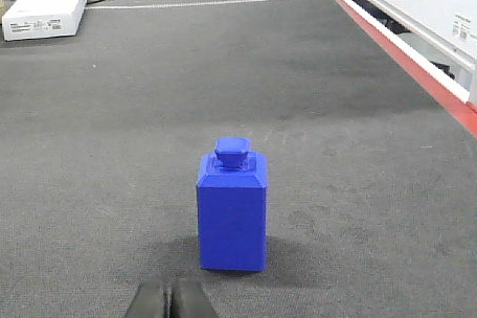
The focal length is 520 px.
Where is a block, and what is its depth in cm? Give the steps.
Location: (232, 210)
Edges: (232, 137), (232, 270)
Size in pixels = 270 − 137 = 133 px
Physical size ≈ 9.3 cm
Distance = focal length × physical size ÷ size in pixels = 520 × 9.3 ÷ 133 = 36.4 cm
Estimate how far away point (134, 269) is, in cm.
37.7
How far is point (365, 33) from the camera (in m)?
0.883
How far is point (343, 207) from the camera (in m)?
0.428
